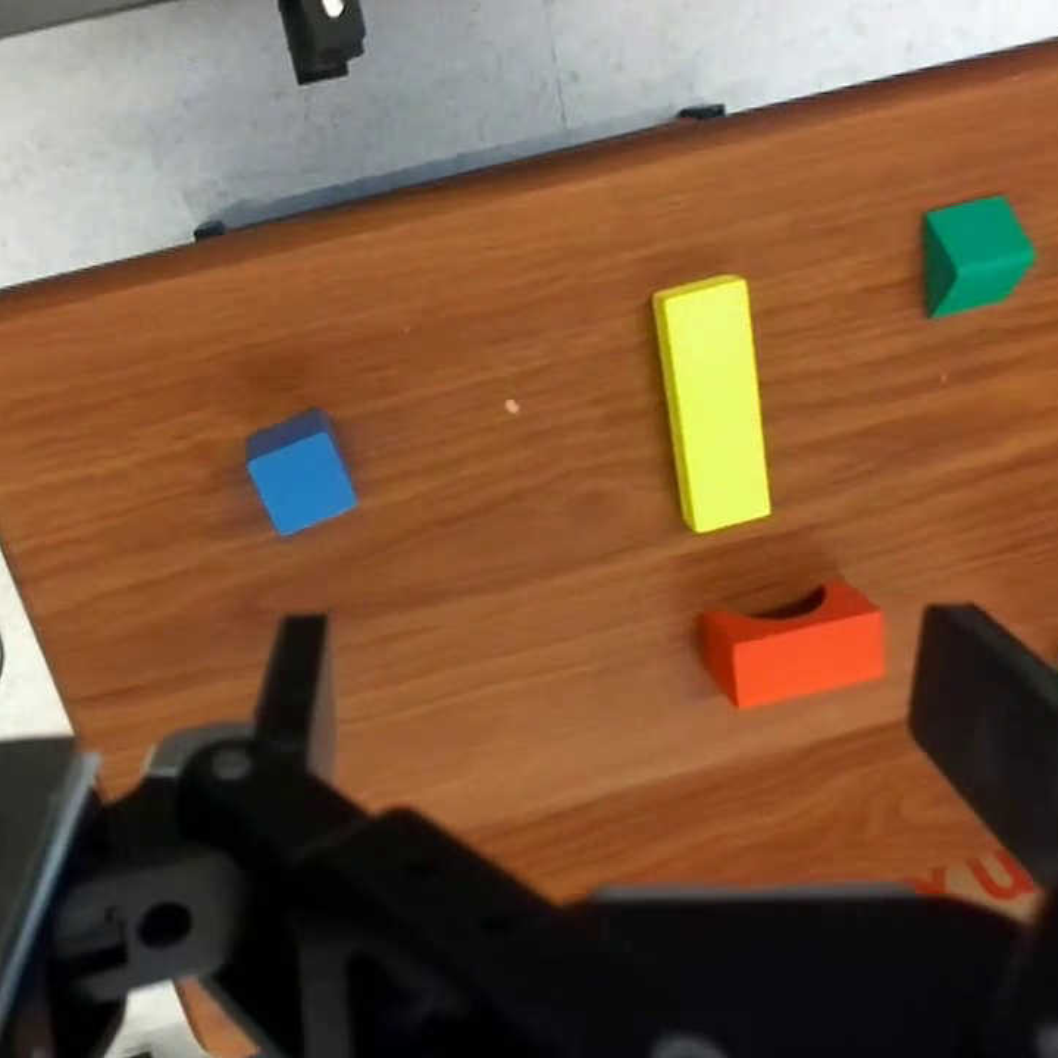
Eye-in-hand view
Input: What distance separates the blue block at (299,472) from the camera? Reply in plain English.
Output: It's about 34.1 centimeters away.
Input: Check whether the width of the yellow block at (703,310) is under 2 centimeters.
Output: No.
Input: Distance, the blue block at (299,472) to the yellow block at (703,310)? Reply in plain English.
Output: Roughly 15.3 centimeters.
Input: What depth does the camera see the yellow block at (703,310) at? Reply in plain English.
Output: Somewhere near 37.8 centimeters.
